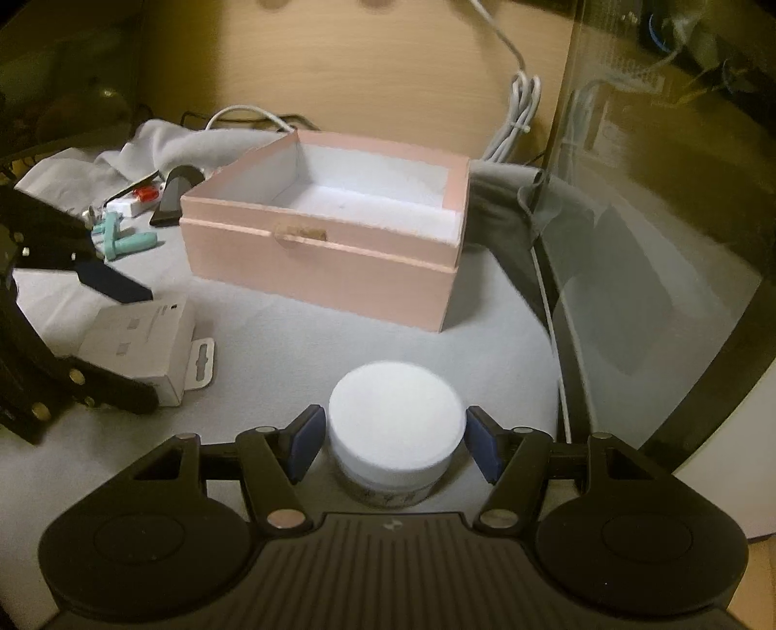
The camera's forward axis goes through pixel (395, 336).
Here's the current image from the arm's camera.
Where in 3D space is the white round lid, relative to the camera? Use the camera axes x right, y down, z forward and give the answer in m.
0.000, 0.030, 0.128

